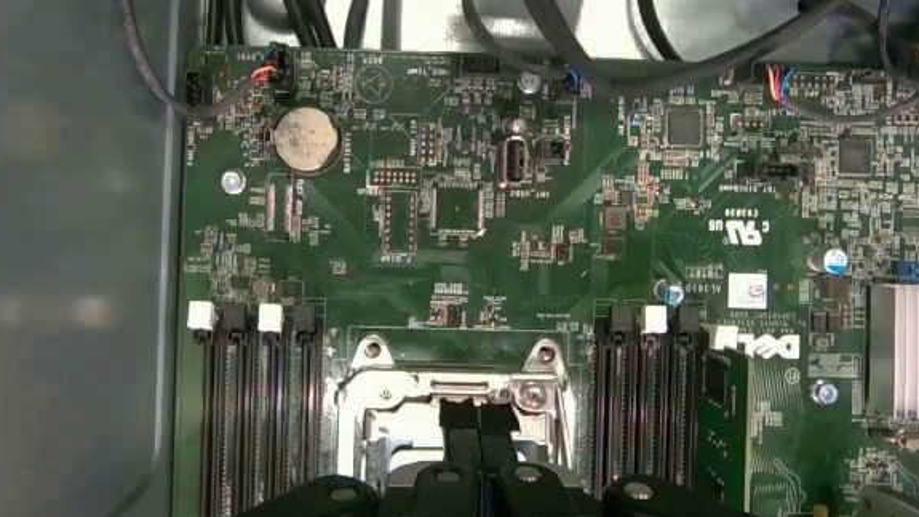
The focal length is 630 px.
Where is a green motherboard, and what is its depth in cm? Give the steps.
Position in the image: (419, 231)
Opposite edges: (181, 294), (867, 294)
Span in pixels = 867 - 181 = 686 px
True span: about 22.8 cm
Depth = focal length * true span / span in pixels = 630 * 22.8 / 686 = 20.9 cm
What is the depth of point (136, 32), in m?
0.167
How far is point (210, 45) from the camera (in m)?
0.207
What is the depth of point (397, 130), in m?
0.208
